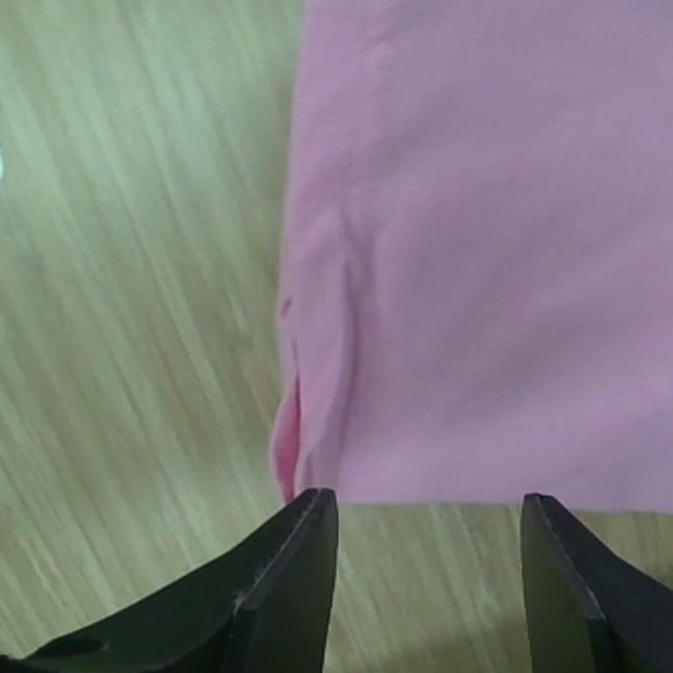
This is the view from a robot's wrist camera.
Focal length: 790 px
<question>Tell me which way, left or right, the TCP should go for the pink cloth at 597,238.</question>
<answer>Right</answer>
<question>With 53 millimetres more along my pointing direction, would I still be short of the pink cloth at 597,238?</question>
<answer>Yep</answer>
